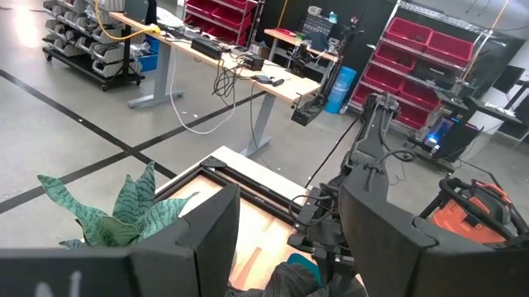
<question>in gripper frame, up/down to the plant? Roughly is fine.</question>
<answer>Down: 17 cm.</answer>
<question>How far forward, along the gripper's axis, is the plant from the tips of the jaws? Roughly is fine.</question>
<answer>23 cm.</answer>
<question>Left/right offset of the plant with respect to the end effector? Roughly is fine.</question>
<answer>Left: 19 cm.</answer>
